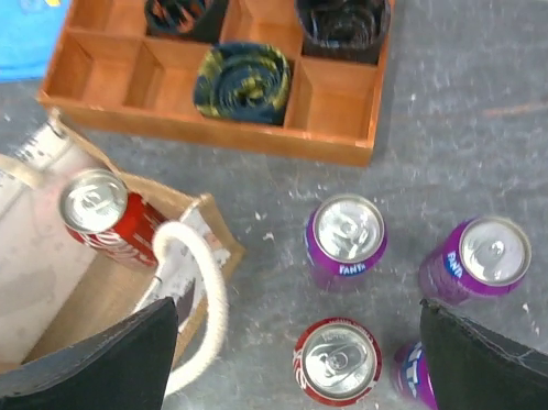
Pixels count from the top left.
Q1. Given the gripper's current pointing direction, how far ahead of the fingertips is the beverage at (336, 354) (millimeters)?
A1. 59

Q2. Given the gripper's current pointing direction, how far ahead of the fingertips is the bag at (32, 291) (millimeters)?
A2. 140

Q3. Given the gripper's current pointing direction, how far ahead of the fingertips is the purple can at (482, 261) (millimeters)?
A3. 123

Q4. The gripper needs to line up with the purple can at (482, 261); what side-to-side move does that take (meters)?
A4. 0.137 right

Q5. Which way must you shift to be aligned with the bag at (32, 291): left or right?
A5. left

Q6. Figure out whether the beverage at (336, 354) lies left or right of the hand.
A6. right

